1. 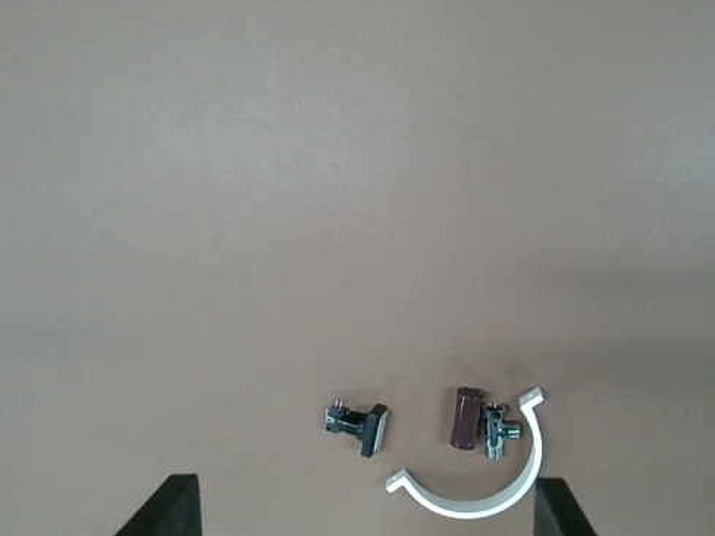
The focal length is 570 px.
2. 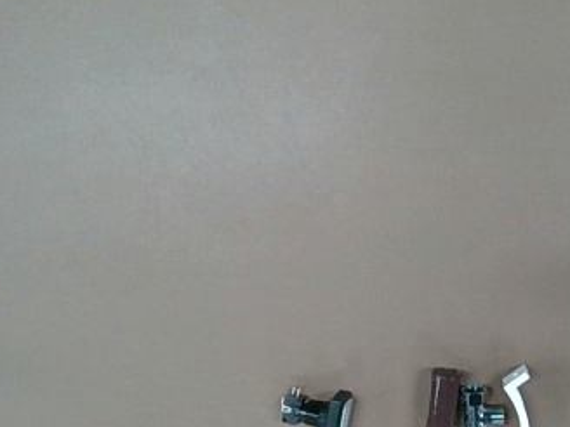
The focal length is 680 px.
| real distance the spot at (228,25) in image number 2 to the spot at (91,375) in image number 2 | 14.0 inches |
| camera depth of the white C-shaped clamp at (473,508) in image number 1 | 23.9 inches |
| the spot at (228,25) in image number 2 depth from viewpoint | 24.9 inches |
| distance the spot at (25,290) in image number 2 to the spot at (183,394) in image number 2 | 7.1 inches |
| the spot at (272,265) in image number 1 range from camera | 24.5 inches |
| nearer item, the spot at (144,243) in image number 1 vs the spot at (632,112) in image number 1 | The spot at (632,112) in image number 1 |
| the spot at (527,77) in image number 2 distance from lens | 22.9 inches |
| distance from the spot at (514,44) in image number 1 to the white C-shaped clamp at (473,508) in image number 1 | 19.2 inches |
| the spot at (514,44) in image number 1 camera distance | 21.9 inches |
